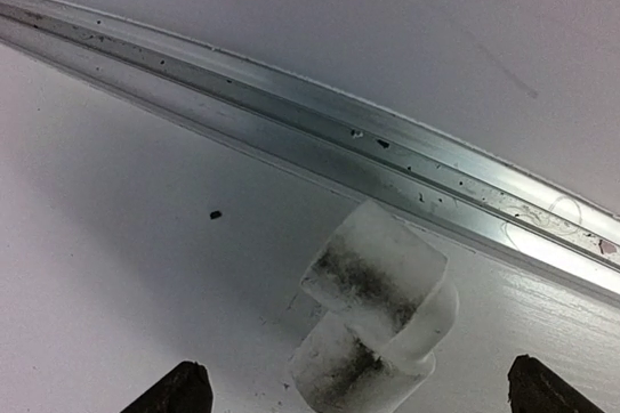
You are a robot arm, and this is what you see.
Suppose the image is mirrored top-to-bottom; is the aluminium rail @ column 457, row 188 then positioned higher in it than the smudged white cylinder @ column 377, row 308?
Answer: No.
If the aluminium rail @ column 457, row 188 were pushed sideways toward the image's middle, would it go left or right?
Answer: Left.
